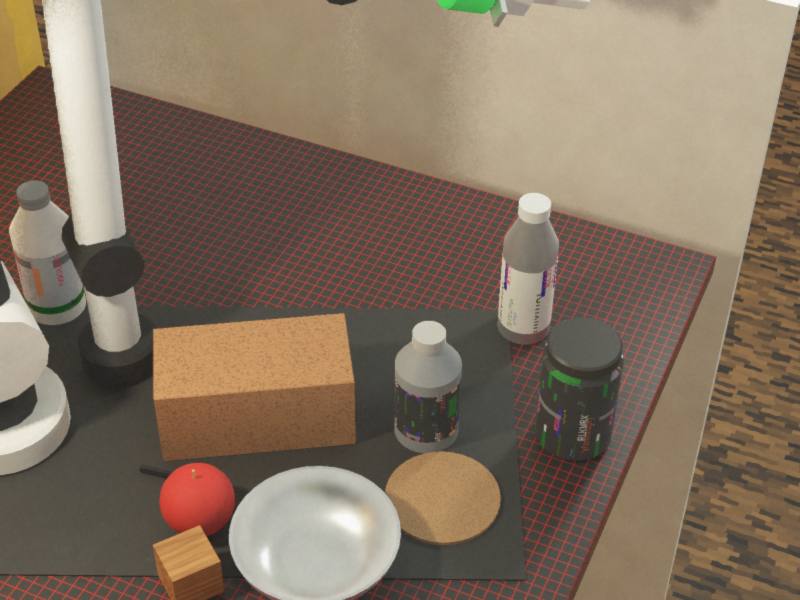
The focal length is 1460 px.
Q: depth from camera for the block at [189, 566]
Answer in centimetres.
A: about 122 centimetres
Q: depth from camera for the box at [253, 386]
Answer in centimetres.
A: about 131 centimetres
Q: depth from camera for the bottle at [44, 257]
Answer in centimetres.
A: about 142 centimetres
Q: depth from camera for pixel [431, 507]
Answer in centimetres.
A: about 131 centimetres
